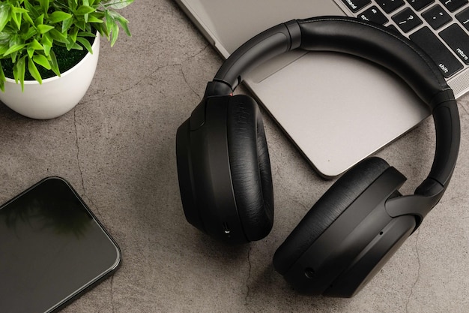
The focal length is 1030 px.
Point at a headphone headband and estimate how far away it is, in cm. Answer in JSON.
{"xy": [368, 50], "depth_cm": 68.1}
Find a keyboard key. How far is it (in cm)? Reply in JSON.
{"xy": [437, 51], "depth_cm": 70.7}
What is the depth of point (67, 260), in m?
0.645
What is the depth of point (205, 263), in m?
0.661
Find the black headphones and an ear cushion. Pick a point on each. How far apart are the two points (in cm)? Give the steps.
Black headphones: pixel (349, 201), depth: about 60.1 cm
Ear cushion: pixel (249, 167), depth: about 60.4 cm
Difference across the image: about 6.2 cm
Depth difference = 60.4 - 60.1 = 0.3 cm
Straight-line distance = sqrt(difference across the image^2 + depth difference^2) = sqrt(6.2^2 + 0.3^2) = 6.2 cm
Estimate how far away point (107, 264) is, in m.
0.647
